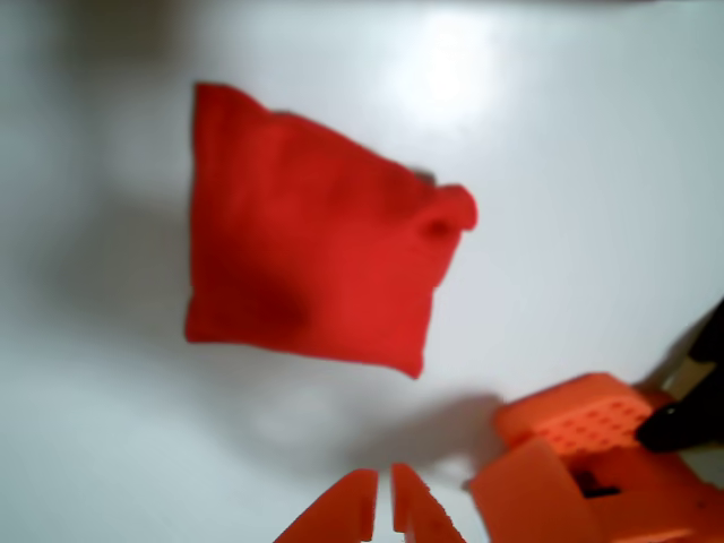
[INFO] the surface at (x=347, y=199) camera depth (metres): 0.136
[INFO] deeper of the surface at (x=23, y=255) and the surface at (x=456, y=42): surface at (x=23, y=255)
[INFO] the surface at (x=337, y=462) vs the surface at (x=597, y=43) farther: surface at (x=337, y=462)
[INFO] dist the surface at (x=94, y=175) to the surface at (x=597, y=43) (metres): 0.175
[INFO] the surface at (x=94, y=175) range from camera (metres): 0.136
[INFO] the surface at (x=457, y=49) range from camera (metres): 0.126
